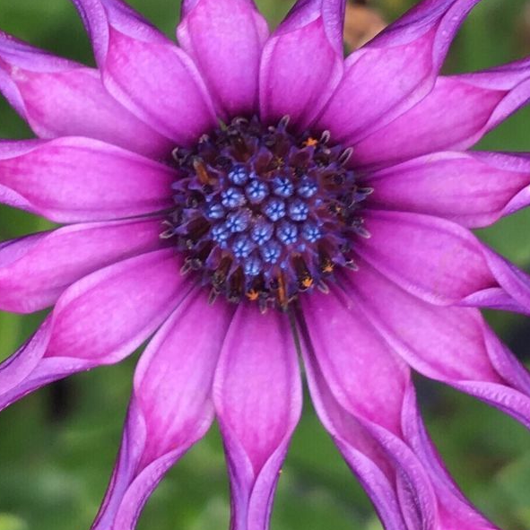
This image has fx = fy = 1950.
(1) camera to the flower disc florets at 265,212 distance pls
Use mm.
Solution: ~111 mm.
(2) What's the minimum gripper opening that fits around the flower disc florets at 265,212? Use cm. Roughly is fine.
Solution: ~1 cm.
